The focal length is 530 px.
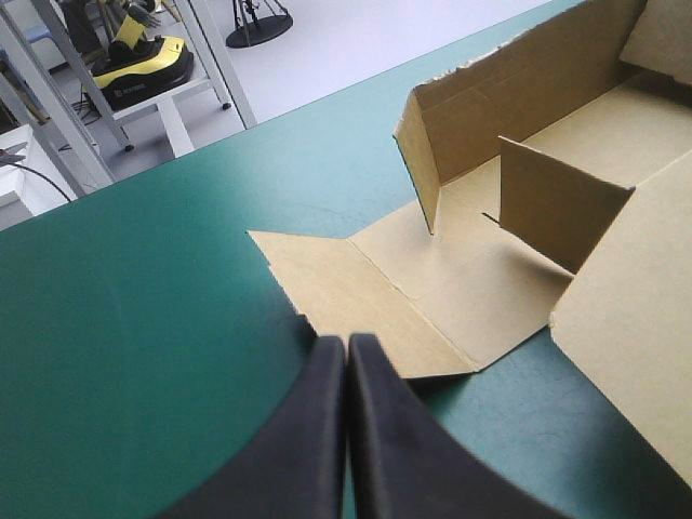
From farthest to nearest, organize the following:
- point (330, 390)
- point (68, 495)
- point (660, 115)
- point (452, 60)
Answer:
point (452, 60), point (660, 115), point (68, 495), point (330, 390)

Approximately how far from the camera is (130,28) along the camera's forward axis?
10.514ft

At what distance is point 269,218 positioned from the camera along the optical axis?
51.7 centimetres

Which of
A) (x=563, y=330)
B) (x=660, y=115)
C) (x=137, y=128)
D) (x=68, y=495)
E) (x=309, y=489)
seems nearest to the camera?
(x=309, y=489)

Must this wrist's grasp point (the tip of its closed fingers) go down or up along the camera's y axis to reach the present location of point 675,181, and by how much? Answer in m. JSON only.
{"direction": "up", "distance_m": 0.056}

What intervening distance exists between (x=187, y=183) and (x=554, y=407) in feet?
1.454

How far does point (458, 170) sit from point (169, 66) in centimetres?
288.4

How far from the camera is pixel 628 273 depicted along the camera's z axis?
9.49 inches

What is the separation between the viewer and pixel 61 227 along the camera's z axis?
1.937 ft

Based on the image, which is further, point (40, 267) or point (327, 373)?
point (40, 267)

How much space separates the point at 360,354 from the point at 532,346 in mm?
276

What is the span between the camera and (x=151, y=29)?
139.56 inches

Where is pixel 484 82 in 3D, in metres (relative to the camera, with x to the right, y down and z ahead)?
(0.117, -0.122, 0.438)

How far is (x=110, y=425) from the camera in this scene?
1.212ft

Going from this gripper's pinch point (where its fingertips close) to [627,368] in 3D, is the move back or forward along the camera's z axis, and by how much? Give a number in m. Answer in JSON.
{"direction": "forward", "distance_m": 0.101}

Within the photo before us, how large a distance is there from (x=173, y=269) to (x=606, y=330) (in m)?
0.370

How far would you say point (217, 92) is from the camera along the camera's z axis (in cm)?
279.1

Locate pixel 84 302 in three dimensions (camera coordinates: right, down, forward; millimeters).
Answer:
(-228, 62, 480)

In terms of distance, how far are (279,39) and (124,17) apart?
0.916 m

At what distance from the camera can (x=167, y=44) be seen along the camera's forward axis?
3.229 m

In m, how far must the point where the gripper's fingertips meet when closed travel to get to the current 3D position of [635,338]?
0.161

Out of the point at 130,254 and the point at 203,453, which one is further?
the point at 130,254

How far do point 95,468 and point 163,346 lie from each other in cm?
9.6

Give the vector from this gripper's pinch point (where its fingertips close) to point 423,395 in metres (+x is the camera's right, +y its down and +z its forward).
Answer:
(0.050, 0.070, 0.216)

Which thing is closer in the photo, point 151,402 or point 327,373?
point 327,373

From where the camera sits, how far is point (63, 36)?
241.9 cm

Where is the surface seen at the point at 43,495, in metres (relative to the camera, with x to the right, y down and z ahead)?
(-0.187, 0.165, 0.339)
